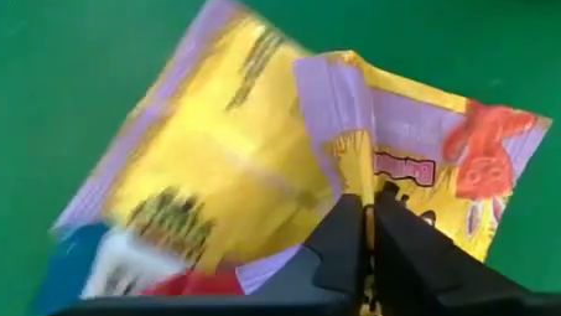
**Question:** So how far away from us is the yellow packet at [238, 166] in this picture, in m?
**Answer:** 0.118 metres

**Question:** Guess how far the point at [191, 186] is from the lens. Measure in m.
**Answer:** 0.120 metres

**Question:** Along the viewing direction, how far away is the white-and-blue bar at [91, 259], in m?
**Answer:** 0.118 metres

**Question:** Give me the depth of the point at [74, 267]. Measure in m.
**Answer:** 0.119 metres

